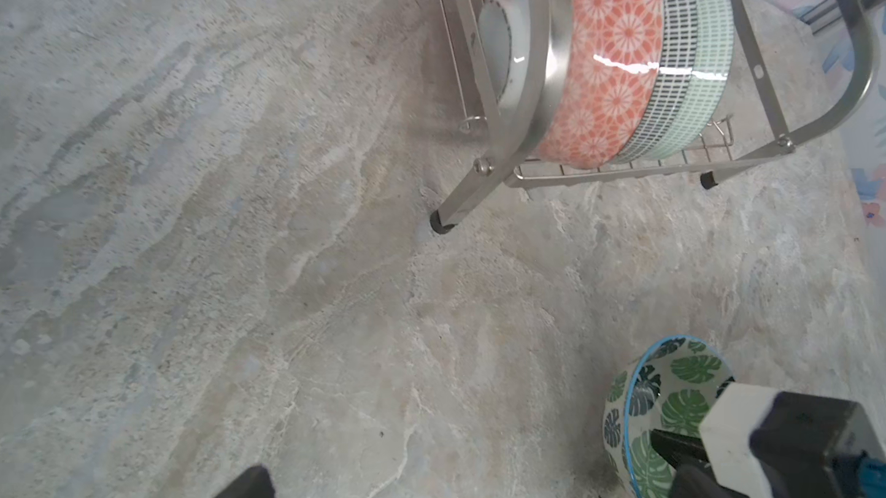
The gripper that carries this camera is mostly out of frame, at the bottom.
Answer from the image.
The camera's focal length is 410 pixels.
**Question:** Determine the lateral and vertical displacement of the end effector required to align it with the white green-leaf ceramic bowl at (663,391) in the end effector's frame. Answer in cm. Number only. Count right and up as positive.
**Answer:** [14.7, -14.5]

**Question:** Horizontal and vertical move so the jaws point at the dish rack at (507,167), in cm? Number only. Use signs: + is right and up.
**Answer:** [1.7, 3.3]

